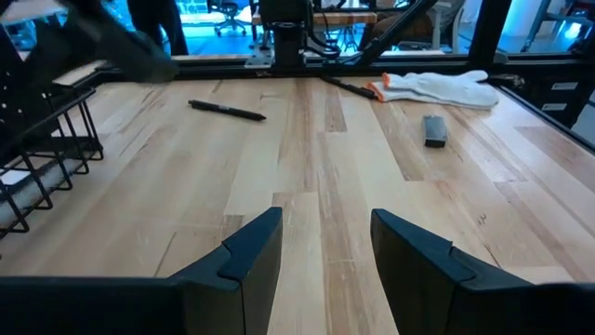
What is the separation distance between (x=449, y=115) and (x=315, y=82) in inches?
9.48

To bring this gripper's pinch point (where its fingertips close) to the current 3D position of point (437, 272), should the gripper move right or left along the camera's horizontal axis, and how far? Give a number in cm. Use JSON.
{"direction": "right", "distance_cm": 1.9}

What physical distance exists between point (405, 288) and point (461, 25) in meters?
2.775

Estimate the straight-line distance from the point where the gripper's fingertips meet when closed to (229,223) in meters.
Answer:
0.174

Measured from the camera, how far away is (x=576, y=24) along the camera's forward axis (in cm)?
314.0

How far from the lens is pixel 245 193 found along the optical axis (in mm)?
300

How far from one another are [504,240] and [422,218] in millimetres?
64

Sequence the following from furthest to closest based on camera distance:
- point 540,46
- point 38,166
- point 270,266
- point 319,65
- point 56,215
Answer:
point 540,46
point 319,65
point 38,166
point 56,215
point 270,266

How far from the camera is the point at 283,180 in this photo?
314 mm

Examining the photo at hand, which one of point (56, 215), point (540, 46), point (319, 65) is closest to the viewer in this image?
point (56, 215)

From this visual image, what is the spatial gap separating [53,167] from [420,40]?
248.0cm

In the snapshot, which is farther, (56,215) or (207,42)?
(207,42)

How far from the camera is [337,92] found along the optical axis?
0.511 metres

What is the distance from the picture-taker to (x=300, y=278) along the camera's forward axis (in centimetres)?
21.8

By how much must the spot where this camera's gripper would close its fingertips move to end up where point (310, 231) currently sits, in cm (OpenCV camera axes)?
(-0.2, 3.2, 14.6)

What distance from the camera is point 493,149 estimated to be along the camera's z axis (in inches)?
13.99

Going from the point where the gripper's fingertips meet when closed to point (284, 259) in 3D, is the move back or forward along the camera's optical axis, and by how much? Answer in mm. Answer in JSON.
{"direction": "forward", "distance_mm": 123}

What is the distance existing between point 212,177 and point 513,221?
288mm

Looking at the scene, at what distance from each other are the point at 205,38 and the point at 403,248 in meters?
4.250

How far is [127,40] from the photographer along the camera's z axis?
206 mm

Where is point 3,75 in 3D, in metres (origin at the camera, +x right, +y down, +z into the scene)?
(-0.308, -0.098, 0.310)

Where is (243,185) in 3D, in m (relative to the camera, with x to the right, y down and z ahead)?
(-0.059, 0.016, 0.308)

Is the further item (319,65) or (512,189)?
(319,65)

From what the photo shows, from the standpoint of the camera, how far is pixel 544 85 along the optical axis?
57.2cm

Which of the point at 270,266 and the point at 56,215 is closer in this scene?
the point at 270,266

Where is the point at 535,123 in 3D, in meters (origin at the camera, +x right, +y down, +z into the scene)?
(0.319, -0.064, 0.406)

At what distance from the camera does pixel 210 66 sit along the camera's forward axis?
59.9cm
